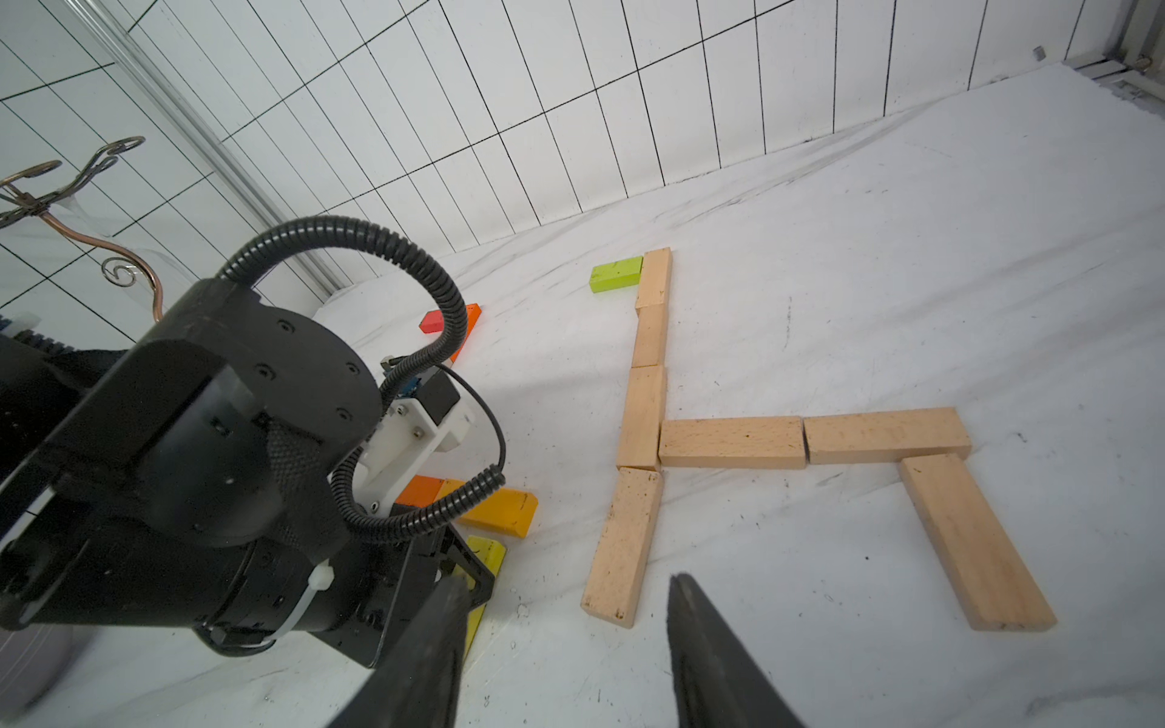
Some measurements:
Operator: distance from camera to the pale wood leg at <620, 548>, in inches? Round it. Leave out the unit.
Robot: 10
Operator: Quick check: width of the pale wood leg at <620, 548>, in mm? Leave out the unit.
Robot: 32
